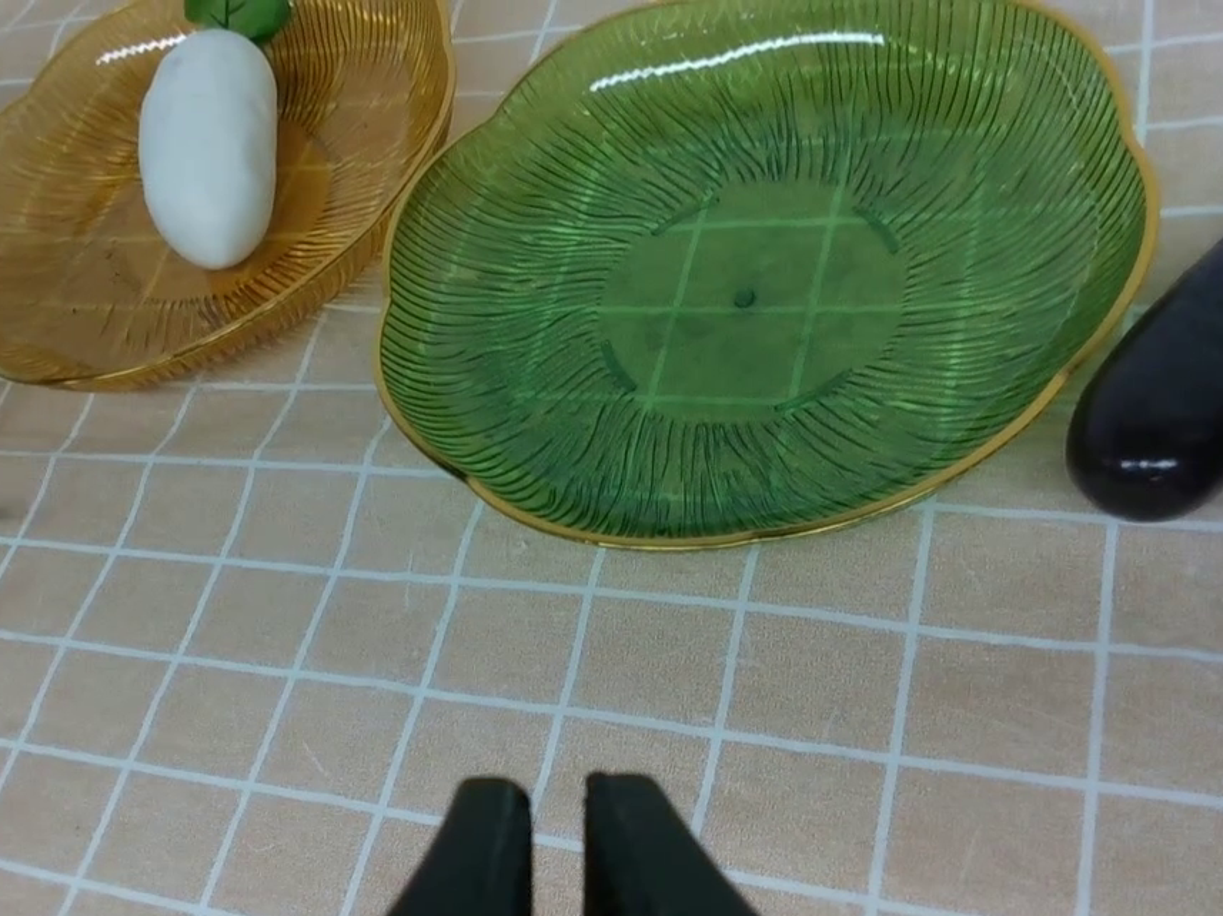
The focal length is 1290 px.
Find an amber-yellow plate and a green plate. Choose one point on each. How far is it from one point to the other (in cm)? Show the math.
Amber-yellow plate: at (66, 297), depth ≈ 57.0 cm
Green plate: at (771, 254), depth ≈ 42.2 cm
Gap in the image plane ≈ 28.0 cm
Depth gap = 57.0 − 42.2 = 14.8 cm
Straight-line distance = √(gap in the image plane² + depth gap²) = √(28.0² + 14.8²) = 31.7 cm
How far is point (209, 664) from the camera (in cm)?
44.4
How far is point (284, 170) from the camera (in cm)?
55.8
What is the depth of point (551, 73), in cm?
45.2
